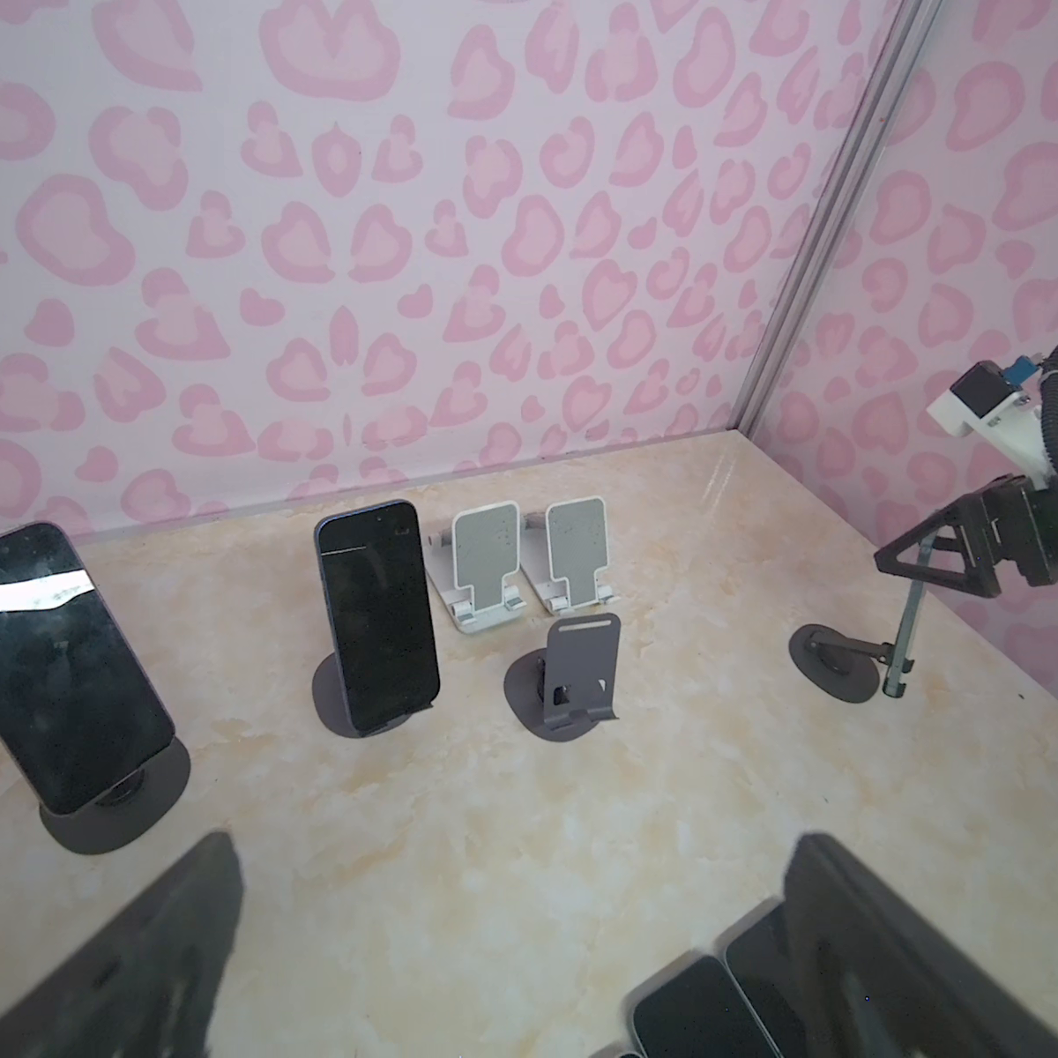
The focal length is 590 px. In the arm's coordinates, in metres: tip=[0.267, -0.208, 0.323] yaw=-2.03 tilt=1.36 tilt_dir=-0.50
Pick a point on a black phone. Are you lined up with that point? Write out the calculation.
Black phone: at (696, 1019)
Going straight down, the gripper lands: below the picture
Offset right in the picture ≈ 0.161 m
Offset up in the picture ≈ 0.061 m
Picture right, in the arm's axes = (cos(yaw), sin(yaw)) = (cos(-2.03), sin(-2.03)) = (-0.443, -0.896)
Picture up, in the arm's axes = (-sin(yaw), cos(yaw)) = (0.896, -0.443)
Move = offset right × picture right + offset up × picture up = 0.161 × (-0.443, -0.896) + 0.061 × (0.896, -0.443) = (-0.017, -0.171) m
Target = tip + move = (0.267, -0.208) + (-0.017, -0.171) = (0.250, -0.379) m
Distance to move = √((-0.017)² + (-0.171)²) = 0.172 m
Lined up (within 0.02 m)? 0.172 ≥ 0.02, so no
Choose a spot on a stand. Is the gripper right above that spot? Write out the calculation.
Stand: at (131, 806)
Going straight down, the gripper lands: below the picture
Offset right in the picture ≈ -0.199 m
Offset up in the picture ≈ 0.161 m
Picture right, in the arm's axes = (cos(yaw), sin(yaw)) = (cos(-2.03), sin(-2.03)) = (-0.443, -0.896)
Picture up, in the arm's axes = (-sin(yaw), cos(yaw)) = (0.896, -0.443)
Move = offset right × picture right + offset up × picture up = -0.199 × (-0.443, -0.896) + 0.161 × (0.896, -0.443) = (0.232, 0.107) m
Target = tip + move = (0.267, -0.208) + (0.232, 0.107) = (0.499, -0.101) m
Distance to move = √(0.232² + 0.107²) = 0.255 m
Lined up (within 0.02 m)? 0.255 ≥ 0.02, so no
